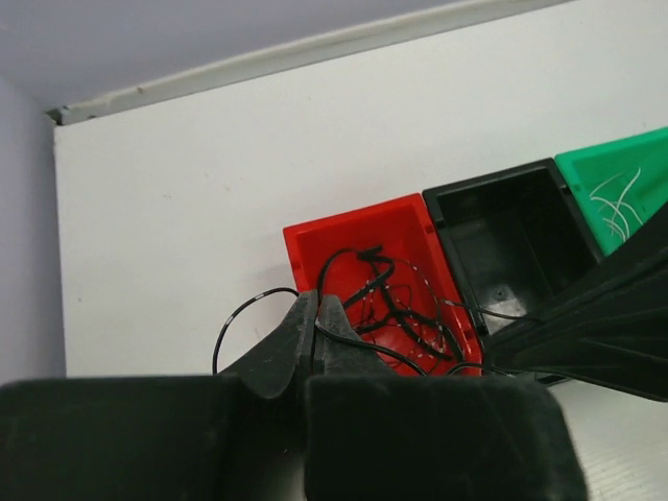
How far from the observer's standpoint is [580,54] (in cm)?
48.0

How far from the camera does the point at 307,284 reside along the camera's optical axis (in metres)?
0.318

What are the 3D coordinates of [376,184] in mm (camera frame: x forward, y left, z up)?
(432, -42, 76)

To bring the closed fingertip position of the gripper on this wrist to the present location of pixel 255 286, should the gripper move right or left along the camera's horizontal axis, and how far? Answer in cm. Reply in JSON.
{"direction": "left", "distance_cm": 7.4}

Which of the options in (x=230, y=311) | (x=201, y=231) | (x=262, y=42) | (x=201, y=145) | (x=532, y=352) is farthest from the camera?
(x=262, y=42)

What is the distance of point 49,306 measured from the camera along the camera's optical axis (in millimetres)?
406

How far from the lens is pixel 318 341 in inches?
3.80

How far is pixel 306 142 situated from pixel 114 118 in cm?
23.2

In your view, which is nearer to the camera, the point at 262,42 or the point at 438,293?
the point at 438,293

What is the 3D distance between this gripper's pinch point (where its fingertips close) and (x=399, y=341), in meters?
0.239

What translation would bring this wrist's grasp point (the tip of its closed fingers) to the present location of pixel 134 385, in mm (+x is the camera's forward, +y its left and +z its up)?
(-116, 11, 6)

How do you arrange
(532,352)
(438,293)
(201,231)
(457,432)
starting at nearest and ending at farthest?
(457,432), (532,352), (438,293), (201,231)

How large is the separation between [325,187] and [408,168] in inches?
3.61

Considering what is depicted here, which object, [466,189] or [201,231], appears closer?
[466,189]

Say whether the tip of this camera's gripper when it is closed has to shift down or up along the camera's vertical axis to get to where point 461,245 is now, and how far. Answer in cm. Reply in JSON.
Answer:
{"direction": "up", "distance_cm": 2.7}

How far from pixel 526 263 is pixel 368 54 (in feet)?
1.006

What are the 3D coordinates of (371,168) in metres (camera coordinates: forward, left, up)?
(0.439, -0.037, 0.094)

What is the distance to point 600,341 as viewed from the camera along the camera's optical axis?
173 mm

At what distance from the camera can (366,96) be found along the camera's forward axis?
47.2cm

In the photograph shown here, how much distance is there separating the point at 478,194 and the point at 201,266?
0.894ft

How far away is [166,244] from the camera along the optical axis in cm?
41.9

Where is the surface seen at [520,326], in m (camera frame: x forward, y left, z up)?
(0.183, -0.083, -0.031)

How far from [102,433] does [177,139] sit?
485 mm

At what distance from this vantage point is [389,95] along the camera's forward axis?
0.471m

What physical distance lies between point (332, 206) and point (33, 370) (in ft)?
1.046

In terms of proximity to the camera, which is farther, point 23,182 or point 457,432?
point 23,182

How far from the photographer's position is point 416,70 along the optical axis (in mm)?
482
